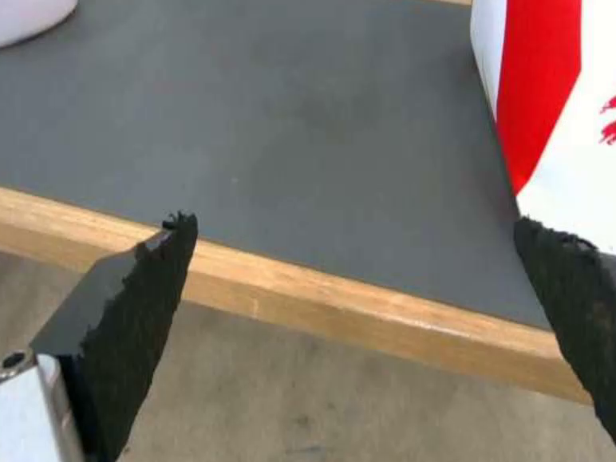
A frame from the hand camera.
Prompt: Judging by depth only, is the mat seen at (262, 100) nearer to the viewer than pixel (72, 404)? Reply YES or NO.
Response: NO

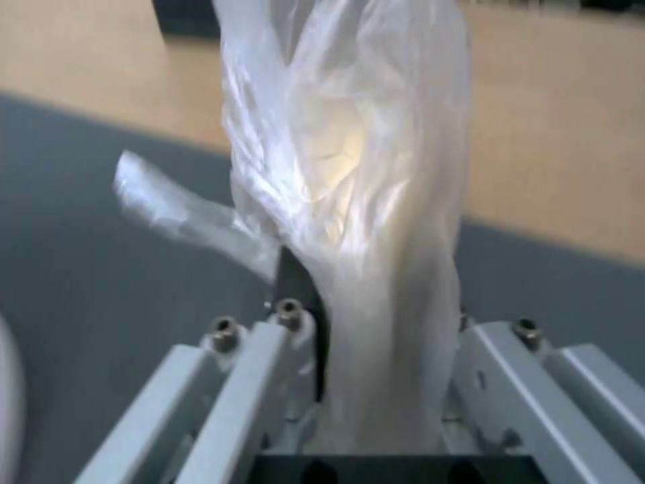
Prompt: Judging by depth only, is pixel (52, 348) nearer to the viewer than pixel (213, 45)? Reply YES or NO.
Response: YES

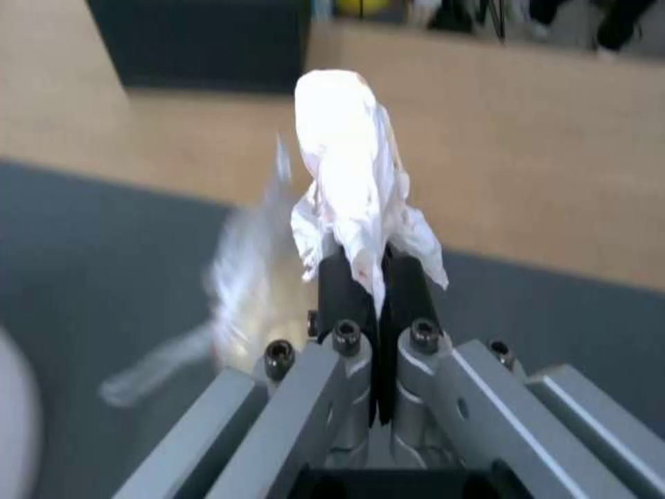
Prompt: Judging by depth only, is the crumpled white tissue seen at (357, 174) nearer to the viewer than pixel (102, 436)? Reply YES or NO.
Response: YES

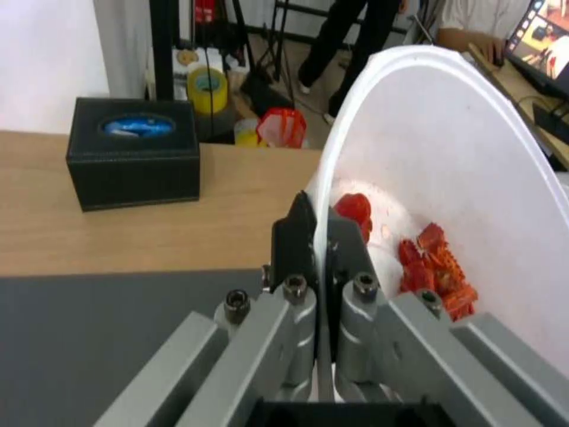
Prompt: Judging by depth only, is pixel (241, 49) nearer to the viewer than the black box seen at (133, 151)? Reply YES or NO.
Response: NO

